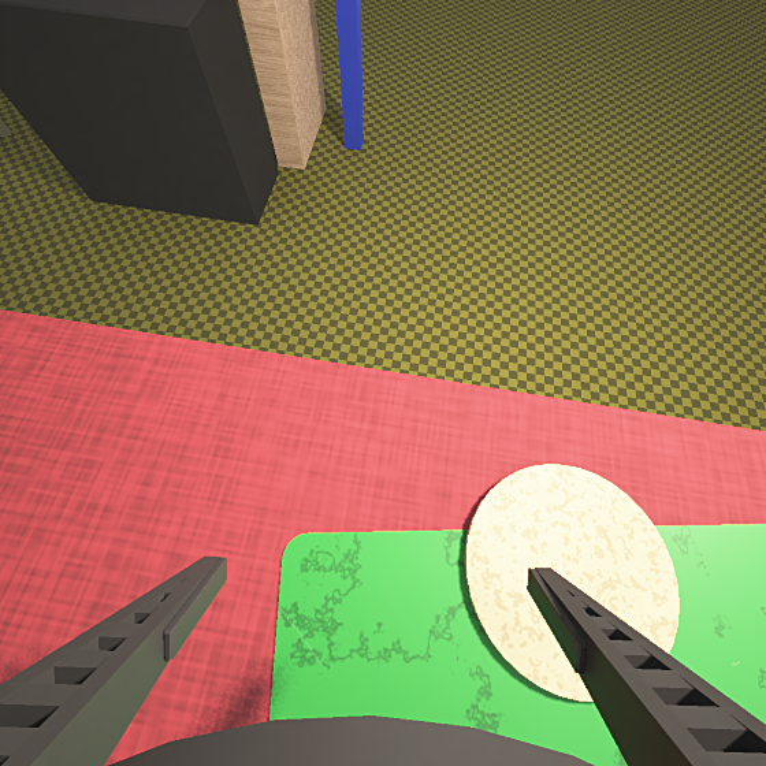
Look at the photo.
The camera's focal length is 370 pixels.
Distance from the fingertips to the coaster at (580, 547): 13 centimeters.
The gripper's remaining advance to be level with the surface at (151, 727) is 5 centimeters.
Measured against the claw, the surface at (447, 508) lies right.
